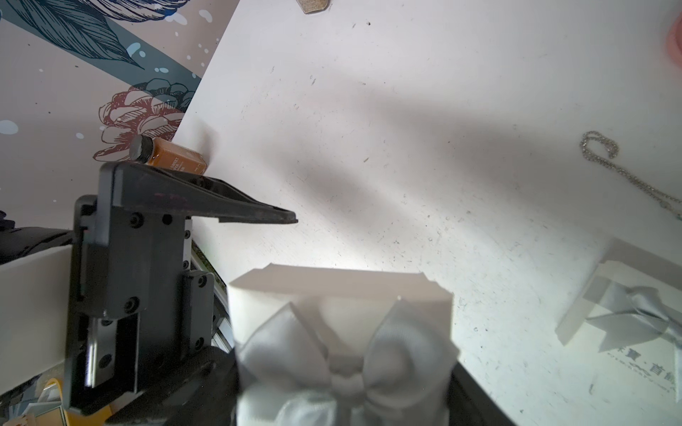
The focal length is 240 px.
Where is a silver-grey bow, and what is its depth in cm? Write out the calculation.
Pixel: (394, 382)
Edge pixels: (240, 366), (456, 361)
Size in the image = √((456 - 240)² + (366 - 361)²) = 216 px
Real size ≈ 6.5 cm
Depth = focal length · real size / size in the image = 240 · 6.5 / 216 = 7.2 cm
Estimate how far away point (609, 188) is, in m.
0.215
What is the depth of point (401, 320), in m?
0.068
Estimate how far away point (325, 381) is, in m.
0.068
